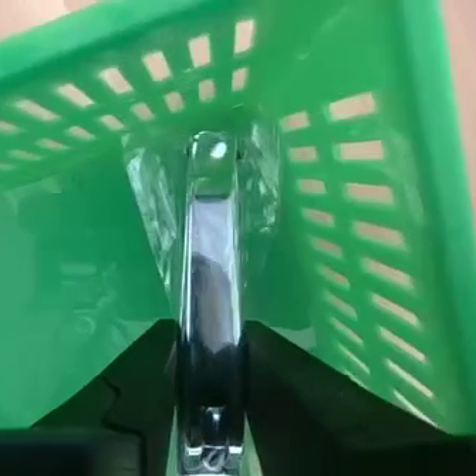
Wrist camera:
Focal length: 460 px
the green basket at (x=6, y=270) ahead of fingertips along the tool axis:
0.02 m
